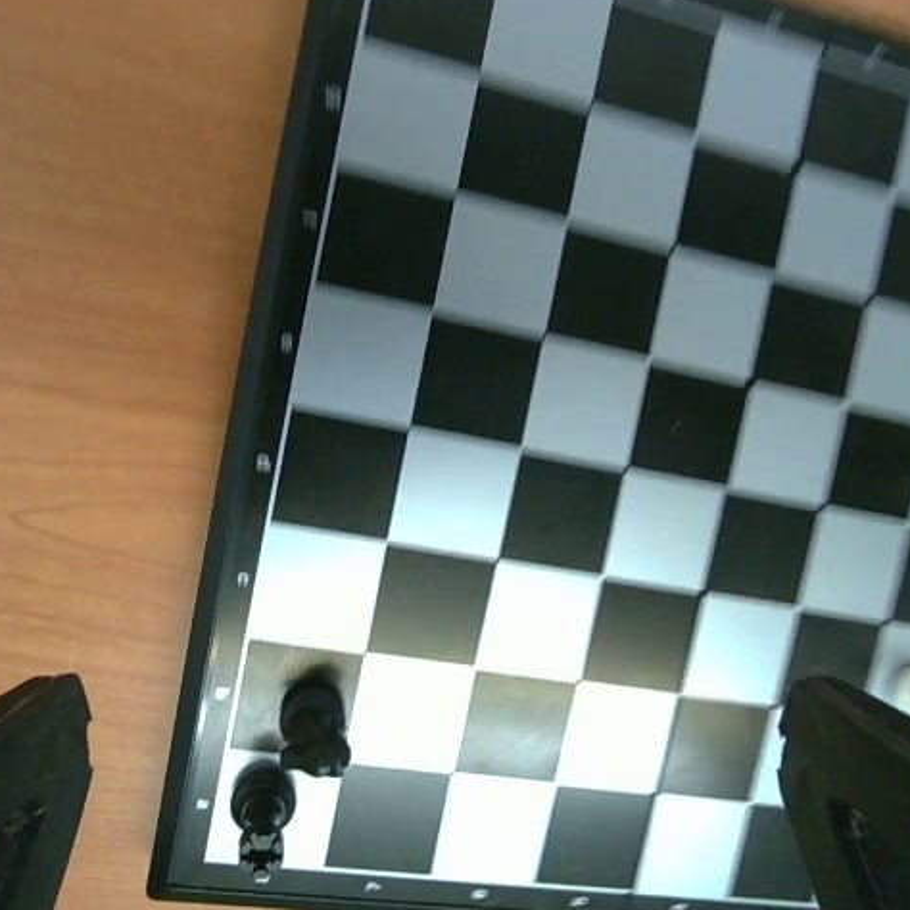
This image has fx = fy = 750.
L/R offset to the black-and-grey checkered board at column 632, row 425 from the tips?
56 mm to the right
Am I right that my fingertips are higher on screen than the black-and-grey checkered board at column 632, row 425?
No
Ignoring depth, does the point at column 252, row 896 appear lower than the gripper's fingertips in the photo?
Yes
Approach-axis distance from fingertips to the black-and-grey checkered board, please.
About 124 mm
